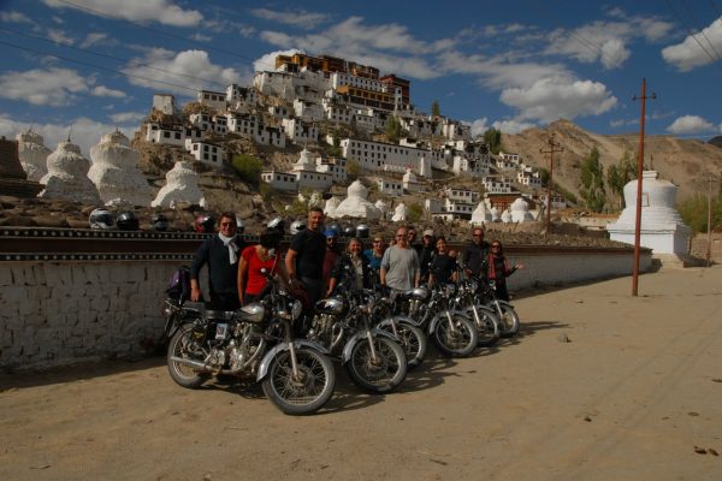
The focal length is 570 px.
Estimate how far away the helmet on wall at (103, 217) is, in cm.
725.4
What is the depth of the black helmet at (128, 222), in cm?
748.0
